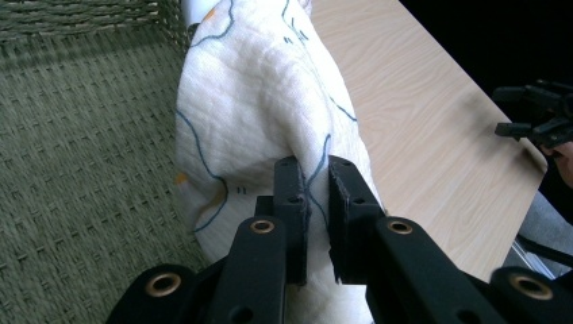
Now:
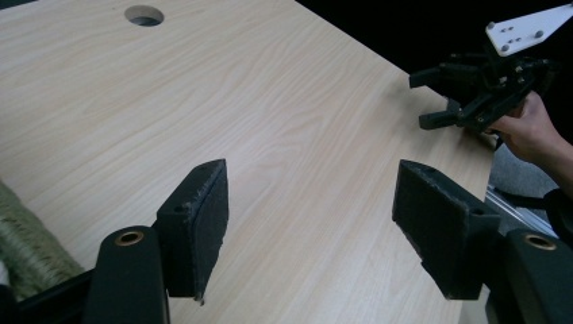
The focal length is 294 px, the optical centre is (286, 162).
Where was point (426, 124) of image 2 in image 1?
[501, 131]
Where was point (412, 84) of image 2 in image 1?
[493, 98]
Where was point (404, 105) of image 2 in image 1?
[477, 116]
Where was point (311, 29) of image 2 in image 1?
[413, 32]
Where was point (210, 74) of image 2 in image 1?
[336, 46]
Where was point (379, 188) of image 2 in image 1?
[449, 172]
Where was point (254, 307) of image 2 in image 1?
hidden
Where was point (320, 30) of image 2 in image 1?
[420, 35]
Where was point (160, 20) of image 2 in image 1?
out of view
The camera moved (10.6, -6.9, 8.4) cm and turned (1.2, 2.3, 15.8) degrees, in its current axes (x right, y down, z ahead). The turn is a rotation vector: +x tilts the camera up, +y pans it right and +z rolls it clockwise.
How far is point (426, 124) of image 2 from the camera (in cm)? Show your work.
In image 1: (501, 131)
Lens distortion: small
Corrected for the turn = (501, 131) rotated by (-1.2, -2.3, -15.8) degrees = (468, 84)
Parallax in x = 468 - 426 = 42 px
Pixels from centre = 468 - 286 = 182 px
Depth = (focal length * move right - pixels from centre * move ahead) / parallax = (294 * 10.6 - 182 * 8.4) / 42 = (3116.4 - 1528.8) / 42 = 1587.6 / 42 = 37.8 cm
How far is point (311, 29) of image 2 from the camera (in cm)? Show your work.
In image 1: (413, 32)
Lens distortion: small
Corrected for the turn = (413, 32) rotated by (-1.2, -2.3, -15.8) degrees = (360, 14)
Parallax in x = 360 - 311 = 49 px
Pixels from centre = 360 - 286 = 74 px
Depth = (focal length * move right - pixels from centre * move ahead) / parallax = (294 * 10.6 - 74 * 8.4) / 49 = (3116.4 - 621.6) / 49 = 2494.8 / 49 = 50.9 cm
